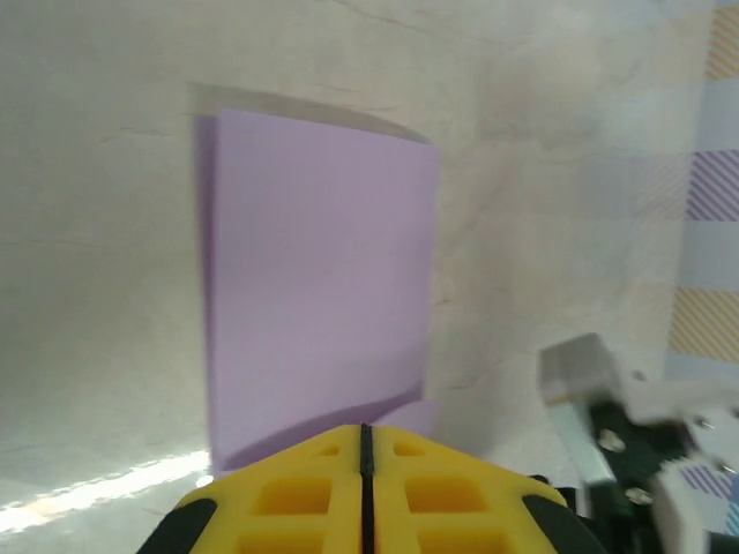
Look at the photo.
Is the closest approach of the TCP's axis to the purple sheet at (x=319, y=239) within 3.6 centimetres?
Yes

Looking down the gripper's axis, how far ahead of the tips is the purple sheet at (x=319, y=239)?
75 millimetres

